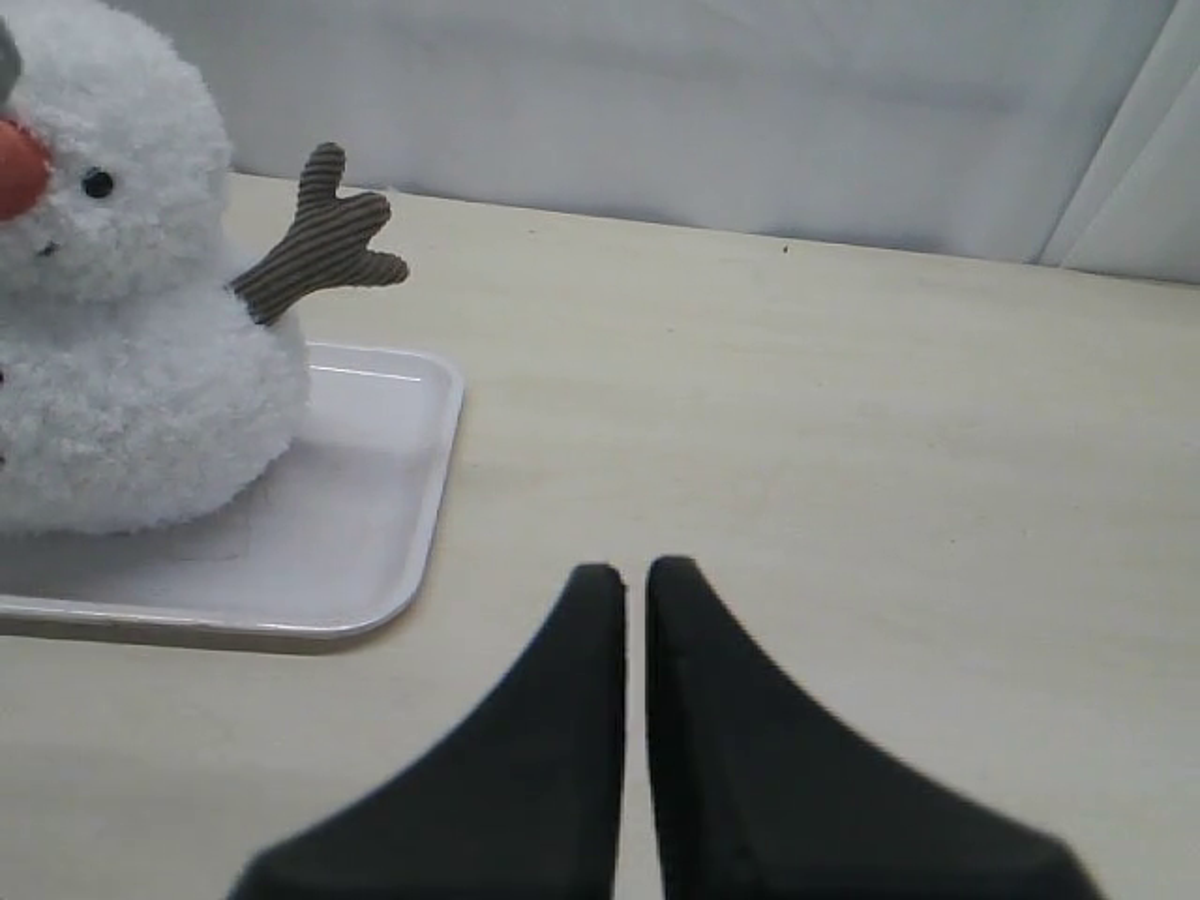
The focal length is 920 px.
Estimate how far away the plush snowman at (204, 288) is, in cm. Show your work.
Real size: about 15.9 cm
Edge pixels: (204, 81), (204, 514)
Size in the image = 514 - 81 = 433 px
Depth = focal length * real size / size in the image = 920 * 15.9 / 433 = 33.8 cm
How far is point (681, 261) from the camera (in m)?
0.658
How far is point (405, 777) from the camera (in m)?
0.068
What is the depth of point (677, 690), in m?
0.084
